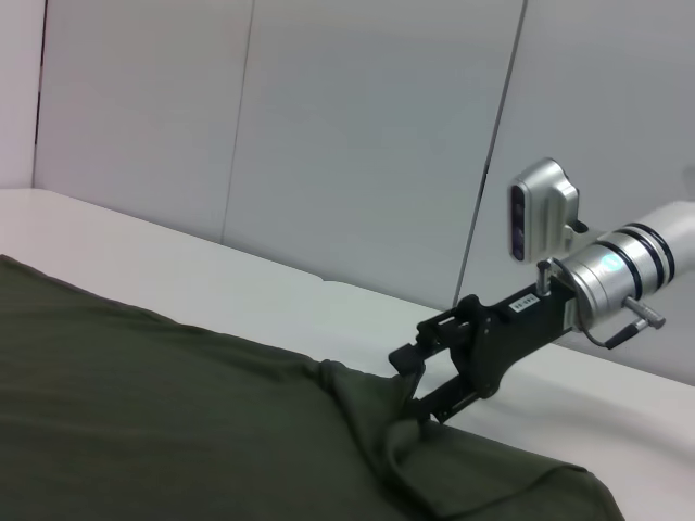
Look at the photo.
**Question:** Which object lies further away from the lens, the surface at (394, 502) or the surface at (506, 366)?
**Answer:** The surface at (506, 366) is farther.

**Question:** From where this photo was taken, how far away is the surface at (401, 131) (m)?
**Answer:** The surface at (401, 131) sits about 0.895 m away.

**Question:** is the surface at (286, 460) further away than 0.3 m from cam
**Answer:** yes

**Question:** What's the z-distance of the surface at (123, 322) from the camera (m)?
**Answer:** The surface at (123, 322) sits about 0.642 m away.

